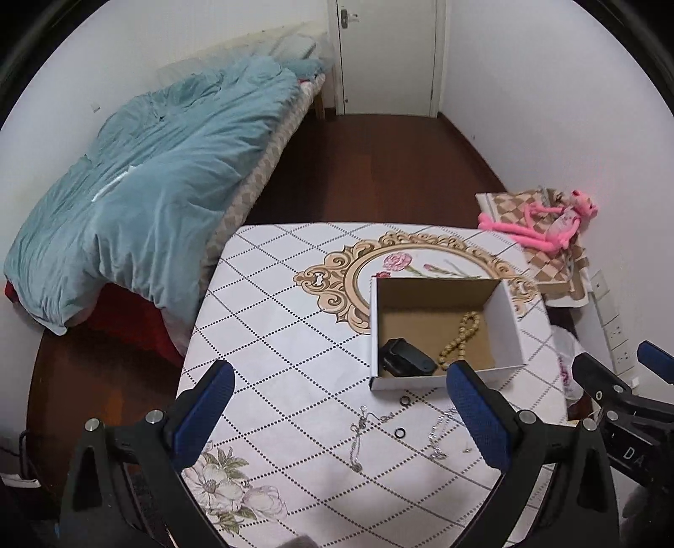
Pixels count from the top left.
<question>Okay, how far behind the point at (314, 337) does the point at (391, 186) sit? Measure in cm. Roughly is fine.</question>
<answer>92</answer>
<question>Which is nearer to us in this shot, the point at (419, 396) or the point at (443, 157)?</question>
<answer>point at (419, 396)</answer>
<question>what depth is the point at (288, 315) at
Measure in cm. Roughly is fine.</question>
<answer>36</answer>
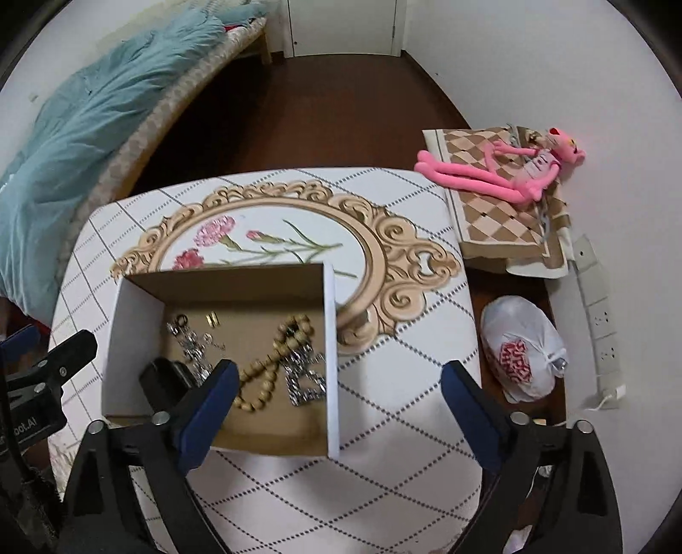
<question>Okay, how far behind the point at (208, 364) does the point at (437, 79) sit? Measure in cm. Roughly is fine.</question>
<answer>89</answer>
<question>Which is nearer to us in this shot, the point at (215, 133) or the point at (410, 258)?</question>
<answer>point at (410, 258)</answer>
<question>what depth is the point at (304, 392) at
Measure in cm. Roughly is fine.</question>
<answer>20</answer>
